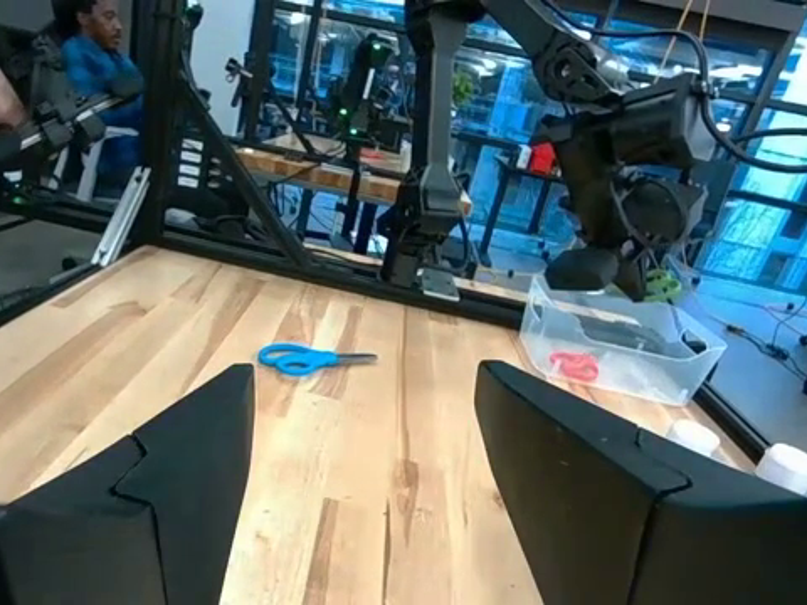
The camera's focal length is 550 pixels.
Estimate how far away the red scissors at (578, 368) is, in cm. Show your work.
True size: about 4.5 cm
Endpoints: (555, 368), (597, 368)
Apparent size = 597 - 555 = 42 px
Depth = focal length * true size / apparent size = 550 * 4.5 / 42 = 58.9 cm
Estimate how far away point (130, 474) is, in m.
0.063
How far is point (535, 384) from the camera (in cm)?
9.2
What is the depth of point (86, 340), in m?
0.504
